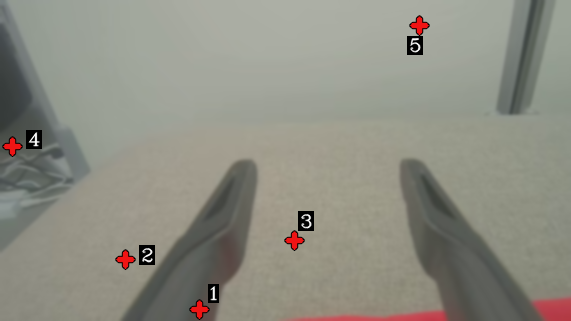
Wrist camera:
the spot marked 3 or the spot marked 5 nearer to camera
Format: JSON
{"estimate": "spot marked 3"}
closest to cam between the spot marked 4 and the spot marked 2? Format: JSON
{"estimate": "spot marked 2"}
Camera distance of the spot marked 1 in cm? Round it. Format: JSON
{"estimate_cm": 7}
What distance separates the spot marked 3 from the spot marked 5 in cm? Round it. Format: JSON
{"estimate_cm": 51}
